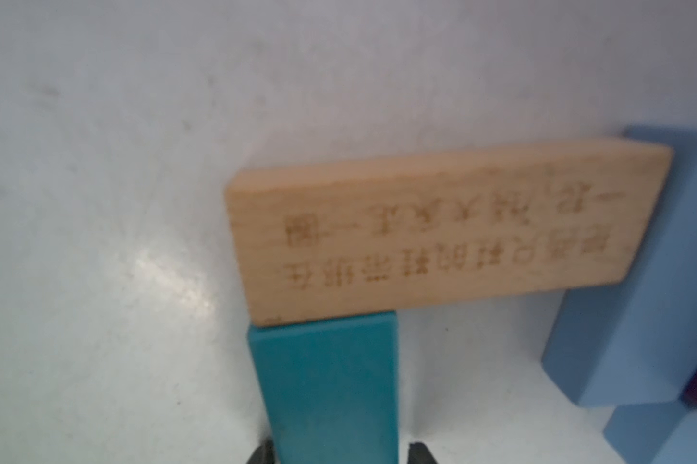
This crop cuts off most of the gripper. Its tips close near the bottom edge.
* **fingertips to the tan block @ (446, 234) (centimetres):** 7.2
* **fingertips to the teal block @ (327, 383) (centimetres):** 4.0
